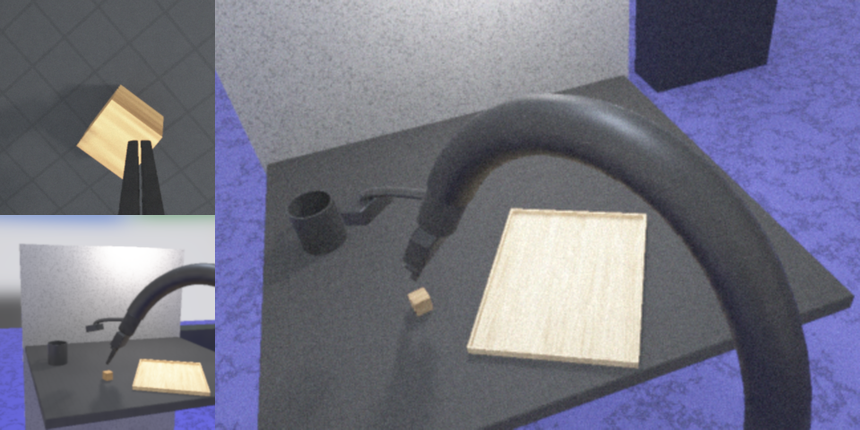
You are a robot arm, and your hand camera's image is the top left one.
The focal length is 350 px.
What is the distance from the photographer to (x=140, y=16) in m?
0.152

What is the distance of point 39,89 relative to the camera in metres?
0.171

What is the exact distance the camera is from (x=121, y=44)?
0.157 m

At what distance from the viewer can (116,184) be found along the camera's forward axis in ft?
0.587
